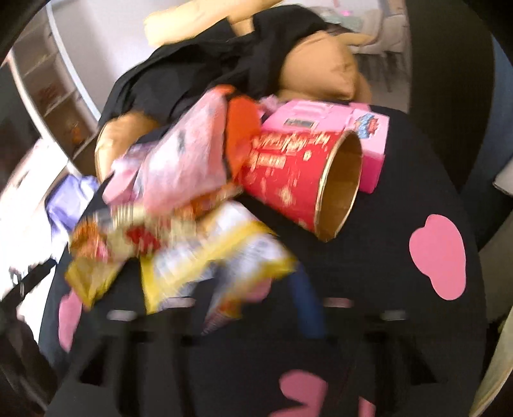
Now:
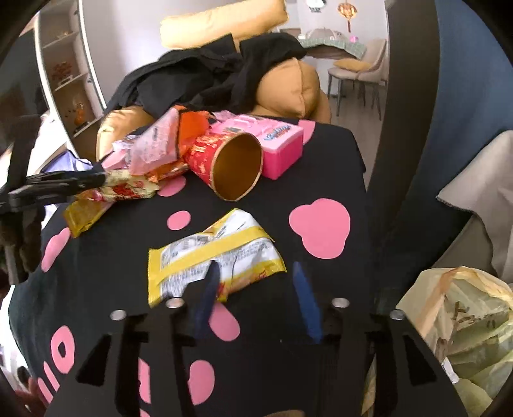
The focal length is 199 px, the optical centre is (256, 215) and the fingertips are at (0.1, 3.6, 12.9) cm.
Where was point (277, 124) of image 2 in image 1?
[354, 112]
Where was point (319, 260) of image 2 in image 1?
[451, 303]
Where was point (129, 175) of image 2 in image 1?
[145, 214]
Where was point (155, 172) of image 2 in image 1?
[190, 205]
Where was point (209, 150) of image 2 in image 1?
[297, 165]
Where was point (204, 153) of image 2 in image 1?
[284, 170]
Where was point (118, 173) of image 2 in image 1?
[127, 209]
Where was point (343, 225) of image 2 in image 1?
[458, 248]
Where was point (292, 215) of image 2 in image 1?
[411, 246]
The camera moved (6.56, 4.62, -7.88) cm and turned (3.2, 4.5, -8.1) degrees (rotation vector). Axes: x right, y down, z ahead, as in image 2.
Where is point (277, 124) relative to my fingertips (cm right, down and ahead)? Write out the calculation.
In image 1: (354, 112)
Lens distortion: too large to triangulate
Depth by eye ≈ 24.3 cm
Right of the camera ≈ 2.8 cm
Down from the camera ≈ -12.1 cm
Offset = (right, down, depth) - fingertips = (2.8, -12.1, 24.3) - (0.1, 3.6, 12.9) = (2.7, -15.7, 11.4) cm
Between the fingers? no
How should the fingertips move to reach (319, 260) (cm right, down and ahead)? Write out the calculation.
In image 1: (451, 303)
Lens distortion: too large to triangulate
Depth by eye ≈ 16.3 cm
Right of the camera ≈ 5.5 cm
Down from the camera ≈ 3.9 cm
Offset = (right, down, depth) - fingertips = (5.5, 3.9, 16.3) - (0.1, 3.6, 12.9) = (5.4, 0.3, 3.4) cm
Between the fingers? no
